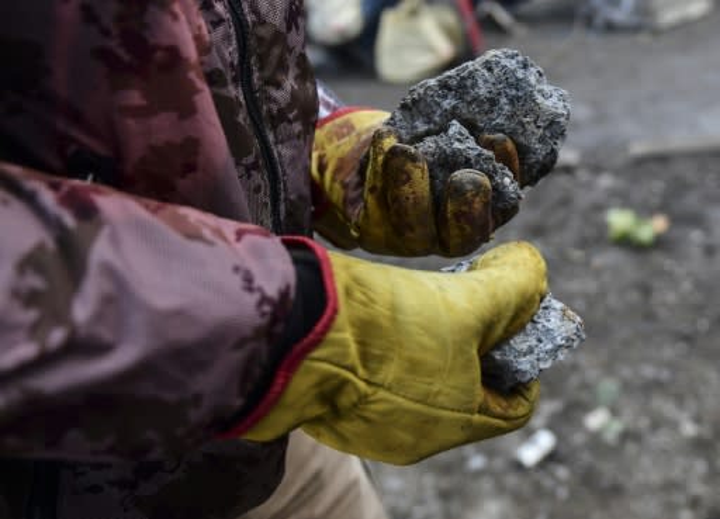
(1) Is the yellow leather glove @ (411, 359) farther from the camera than the broken concrete piece @ (491, 107), or is it the other way around?
A: the yellow leather glove
B: the broken concrete piece
Solution: B
(2) What's the actual width across the broken concrete piece @ (491, 107)?
A: 0.11m
B: 0.06m
Solution: A
(3) Estimate the yellow leather glove @ (411, 359)'s real width, not how big it looks in the image.
A: 0.04m
B: 0.09m
C: 0.13m
D: 0.06m
Solution: C
(4) What is the distance between the camera and the glove cuff @ (298, 322)?
A: 1.85m
B: 0.45m
C: 1.16m
D: 0.72m
Solution: D
